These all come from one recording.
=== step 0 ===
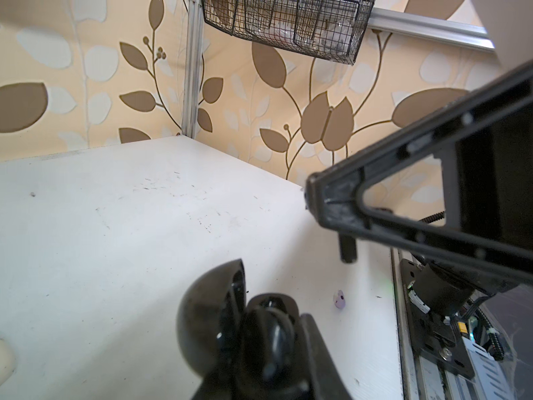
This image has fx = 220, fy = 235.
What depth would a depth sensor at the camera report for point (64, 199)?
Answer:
about 373 mm
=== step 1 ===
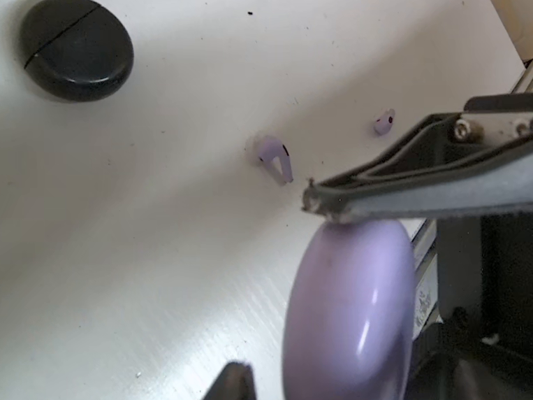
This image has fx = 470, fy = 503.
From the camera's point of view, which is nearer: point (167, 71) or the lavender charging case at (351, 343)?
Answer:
the lavender charging case at (351, 343)
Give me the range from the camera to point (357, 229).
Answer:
about 98 mm
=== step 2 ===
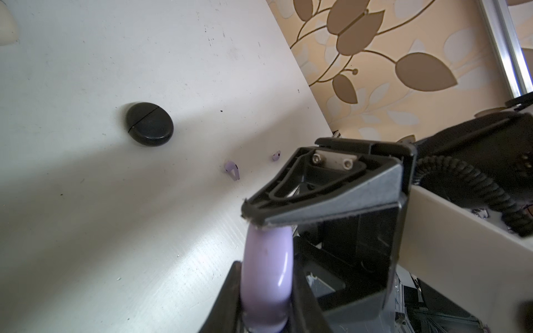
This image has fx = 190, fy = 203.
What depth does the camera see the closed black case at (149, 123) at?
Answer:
about 211 mm
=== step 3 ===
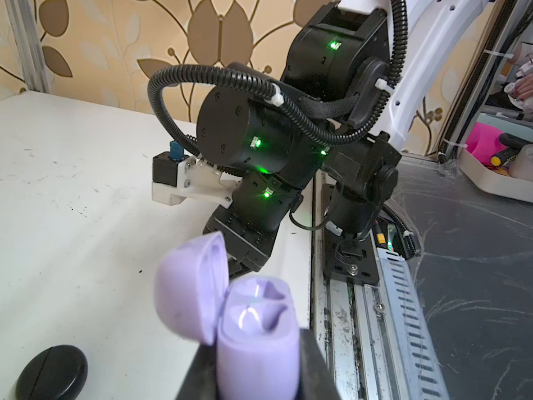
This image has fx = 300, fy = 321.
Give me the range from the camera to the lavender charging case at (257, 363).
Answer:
about 69 mm
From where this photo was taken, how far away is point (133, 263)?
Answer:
about 368 mm
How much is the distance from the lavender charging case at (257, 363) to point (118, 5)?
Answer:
about 795 mm
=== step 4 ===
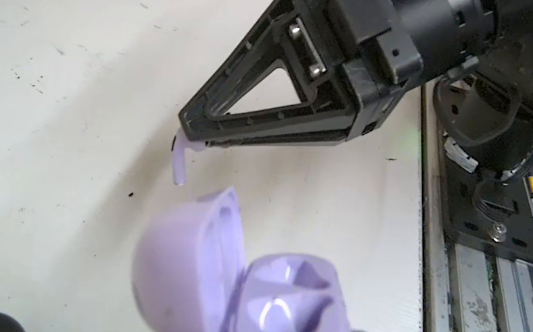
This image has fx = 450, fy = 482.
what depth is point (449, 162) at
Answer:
about 376 mm
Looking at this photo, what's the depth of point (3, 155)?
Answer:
about 322 mm
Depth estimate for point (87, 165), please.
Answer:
about 329 mm
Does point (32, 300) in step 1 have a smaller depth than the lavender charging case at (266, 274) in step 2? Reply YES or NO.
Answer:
NO
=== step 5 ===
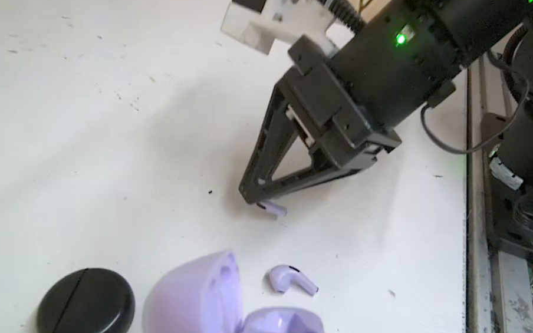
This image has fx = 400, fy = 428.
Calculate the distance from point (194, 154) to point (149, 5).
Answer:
about 326 mm
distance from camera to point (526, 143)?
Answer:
about 325 mm
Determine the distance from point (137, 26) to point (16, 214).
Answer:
about 317 mm
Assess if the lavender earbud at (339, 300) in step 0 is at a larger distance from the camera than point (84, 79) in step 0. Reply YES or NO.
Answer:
NO
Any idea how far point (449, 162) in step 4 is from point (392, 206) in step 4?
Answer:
about 70 mm
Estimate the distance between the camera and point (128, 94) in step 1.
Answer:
about 264 mm
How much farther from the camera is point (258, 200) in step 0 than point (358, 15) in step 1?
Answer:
135 mm
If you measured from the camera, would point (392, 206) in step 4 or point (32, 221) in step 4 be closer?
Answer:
point (32, 221) in step 4
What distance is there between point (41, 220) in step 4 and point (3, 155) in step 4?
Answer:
about 63 mm
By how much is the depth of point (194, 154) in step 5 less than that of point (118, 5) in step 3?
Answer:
289 mm
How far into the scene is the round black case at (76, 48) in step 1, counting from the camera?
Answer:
about 232 mm
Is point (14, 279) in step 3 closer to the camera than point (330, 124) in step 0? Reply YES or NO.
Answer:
YES
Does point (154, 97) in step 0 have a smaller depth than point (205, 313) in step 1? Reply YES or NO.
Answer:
NO
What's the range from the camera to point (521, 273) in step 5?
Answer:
about 287 mm
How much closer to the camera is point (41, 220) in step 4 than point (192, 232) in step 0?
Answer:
83 mm
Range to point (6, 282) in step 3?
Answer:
about 326 mm
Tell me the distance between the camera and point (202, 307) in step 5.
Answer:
about 76 mm
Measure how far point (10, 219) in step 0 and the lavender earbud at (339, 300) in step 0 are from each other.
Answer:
about 466 mm
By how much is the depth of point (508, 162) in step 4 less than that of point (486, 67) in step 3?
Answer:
226 mm
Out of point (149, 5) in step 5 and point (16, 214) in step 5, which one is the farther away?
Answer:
point (149, 5) in step 5
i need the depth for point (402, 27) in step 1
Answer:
about 426 mm
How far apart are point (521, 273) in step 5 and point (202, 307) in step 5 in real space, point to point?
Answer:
about 298 mm
